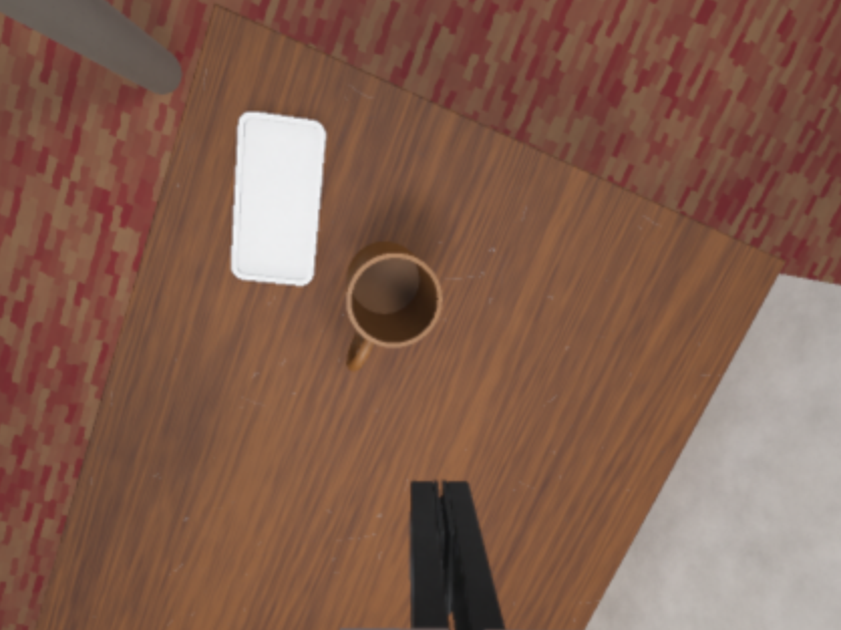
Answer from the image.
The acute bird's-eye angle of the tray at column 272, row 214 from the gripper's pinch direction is 83 degrees.
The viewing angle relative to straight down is 16 degrees.
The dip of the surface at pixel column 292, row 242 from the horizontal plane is 0 degrees.
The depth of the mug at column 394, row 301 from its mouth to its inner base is 0.09m.
